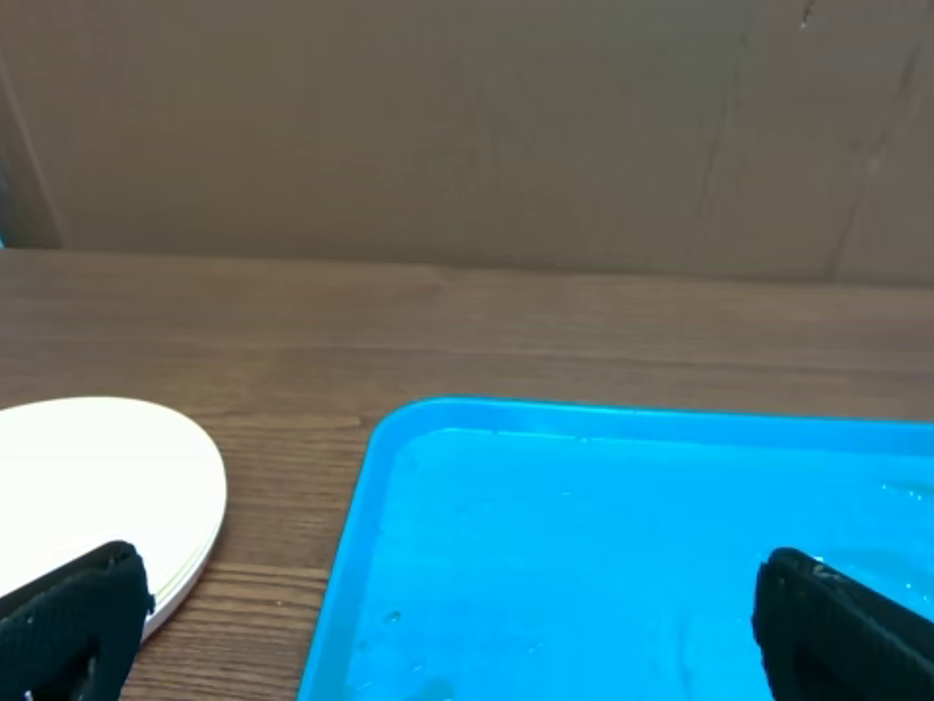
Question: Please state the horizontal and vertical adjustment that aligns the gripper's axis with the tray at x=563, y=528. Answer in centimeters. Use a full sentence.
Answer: Move the gripper 5.6 centimeters to the right and 15.0 centimeters down.

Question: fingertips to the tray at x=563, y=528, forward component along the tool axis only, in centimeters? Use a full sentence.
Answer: For the fingertips to be even with the tray at x=563, y=528, the arm must advance 17.8 centimeters.

